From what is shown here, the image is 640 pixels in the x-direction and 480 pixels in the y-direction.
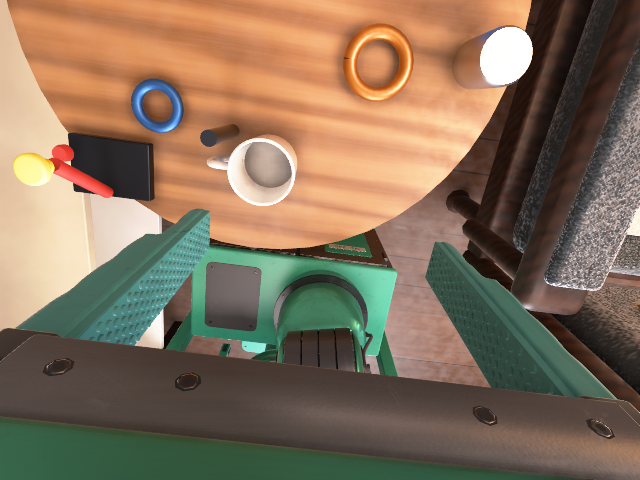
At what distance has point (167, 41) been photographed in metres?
0.503

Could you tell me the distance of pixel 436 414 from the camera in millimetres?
70

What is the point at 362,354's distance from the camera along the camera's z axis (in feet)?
1.717

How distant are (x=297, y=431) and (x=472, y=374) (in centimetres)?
195.4

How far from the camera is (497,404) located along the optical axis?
74mm

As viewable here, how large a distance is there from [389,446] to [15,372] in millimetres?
68

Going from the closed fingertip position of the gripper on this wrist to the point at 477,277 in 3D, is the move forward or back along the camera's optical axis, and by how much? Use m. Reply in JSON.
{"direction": "back", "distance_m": 0.045}

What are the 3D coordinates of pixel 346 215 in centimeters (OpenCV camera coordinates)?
(4.4, -4.1, 59.4)

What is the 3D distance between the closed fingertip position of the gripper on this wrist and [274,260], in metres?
0.489

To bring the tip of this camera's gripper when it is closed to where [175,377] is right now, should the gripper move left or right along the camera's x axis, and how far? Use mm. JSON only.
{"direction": "left", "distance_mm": 29}

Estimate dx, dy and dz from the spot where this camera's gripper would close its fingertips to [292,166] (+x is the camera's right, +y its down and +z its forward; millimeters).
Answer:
(-37, -100, 264)

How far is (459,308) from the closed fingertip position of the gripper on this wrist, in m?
0.082

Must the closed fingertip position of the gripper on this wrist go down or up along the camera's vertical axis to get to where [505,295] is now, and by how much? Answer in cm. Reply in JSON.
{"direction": "down", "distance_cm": 2.0}

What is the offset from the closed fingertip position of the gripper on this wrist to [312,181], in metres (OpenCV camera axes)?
(-0.013, -0.097, 0.366)

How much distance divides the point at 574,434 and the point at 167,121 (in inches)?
22.64

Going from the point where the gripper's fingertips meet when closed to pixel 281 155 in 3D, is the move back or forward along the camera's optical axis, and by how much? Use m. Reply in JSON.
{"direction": "forward", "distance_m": 0.345}

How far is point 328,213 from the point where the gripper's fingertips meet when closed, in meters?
0.388

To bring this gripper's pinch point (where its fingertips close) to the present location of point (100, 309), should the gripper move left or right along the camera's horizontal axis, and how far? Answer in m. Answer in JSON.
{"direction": "left", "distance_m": 0.064}

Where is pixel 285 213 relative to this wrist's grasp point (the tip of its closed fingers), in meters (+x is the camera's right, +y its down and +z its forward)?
(-0.058, -0.047, 0.384)

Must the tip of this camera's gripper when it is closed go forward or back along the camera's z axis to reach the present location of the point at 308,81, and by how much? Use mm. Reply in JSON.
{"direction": "forward", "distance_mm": 314}
